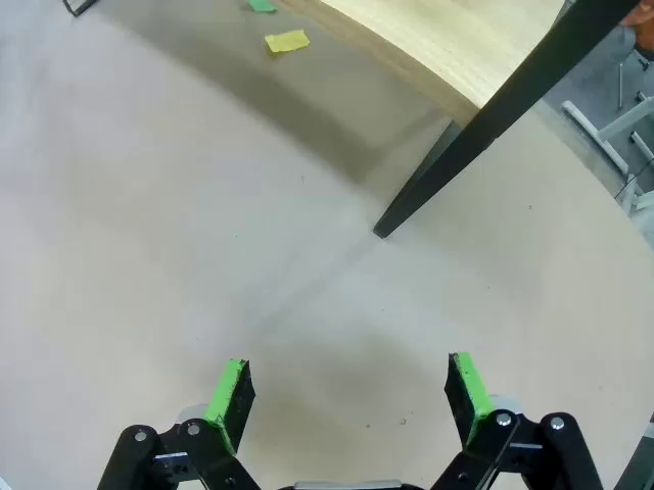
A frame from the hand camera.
* **point column 446, row 34 vs point column 168, row 313 closest:** Point column 446, row 34.
* **d(point column 167, row 285, point column 245, row 351):** 0.073 m.
* **depth of point column 322, row 263:** 0.259 m.
* **point column 167, row 285 camera distance:** 0.245 m.
* **point column 245, row 351 z distance from camera:** 0.244 m.
* **point column 38, row 248 camera depth:** 0.236 m.
